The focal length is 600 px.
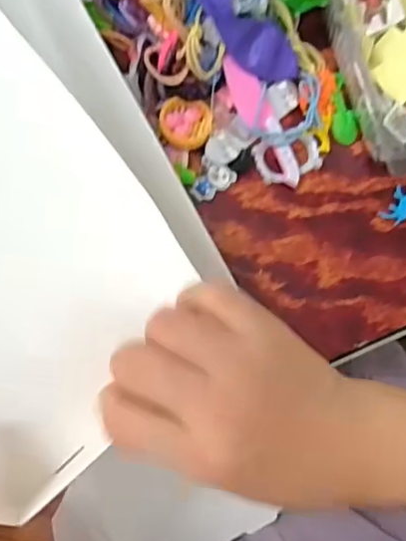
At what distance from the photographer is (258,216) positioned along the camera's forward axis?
0.40 m

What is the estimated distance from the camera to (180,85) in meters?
0.39

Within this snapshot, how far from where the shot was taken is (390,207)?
1.319 feet

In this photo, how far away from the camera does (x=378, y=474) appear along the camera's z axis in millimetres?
261

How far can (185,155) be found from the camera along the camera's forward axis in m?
0.40

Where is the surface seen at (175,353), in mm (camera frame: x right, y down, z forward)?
(-11, 35, 245)

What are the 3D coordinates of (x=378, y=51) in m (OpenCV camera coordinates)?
(0.109, -0.132, 0.372)

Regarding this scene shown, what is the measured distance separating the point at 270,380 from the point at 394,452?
0.237 ft

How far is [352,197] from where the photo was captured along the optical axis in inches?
15.93

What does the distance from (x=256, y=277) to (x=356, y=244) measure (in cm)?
7.2

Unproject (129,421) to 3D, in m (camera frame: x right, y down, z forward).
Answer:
(-0.030, 0.065, 0.250)

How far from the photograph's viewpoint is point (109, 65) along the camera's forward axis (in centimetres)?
35.0

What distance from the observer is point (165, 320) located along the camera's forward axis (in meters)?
0.25

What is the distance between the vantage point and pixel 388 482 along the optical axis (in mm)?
262

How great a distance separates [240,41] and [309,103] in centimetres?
5.8

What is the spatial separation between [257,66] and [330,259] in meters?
0.13

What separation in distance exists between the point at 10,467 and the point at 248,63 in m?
0.28
